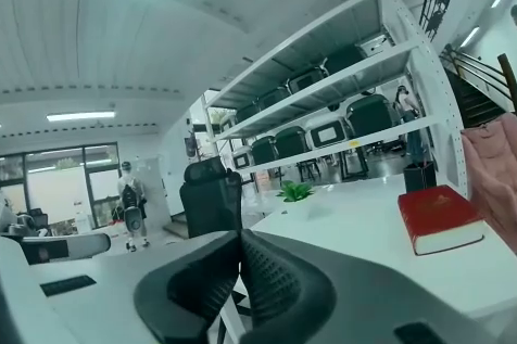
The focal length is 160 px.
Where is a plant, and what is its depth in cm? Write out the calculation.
Pixel: (292, 192)
Edges: (280, 191), (313, 191)
Span in pixels = 313 - 280 = 33 px
Physical span: about 13.7 cm
Distance = focal length * physical span / span in pixels = 160 * 13.7 / 33 = 66.4 cm
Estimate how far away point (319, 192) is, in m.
1.450
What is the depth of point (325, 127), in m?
1.130
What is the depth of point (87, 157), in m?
3.474
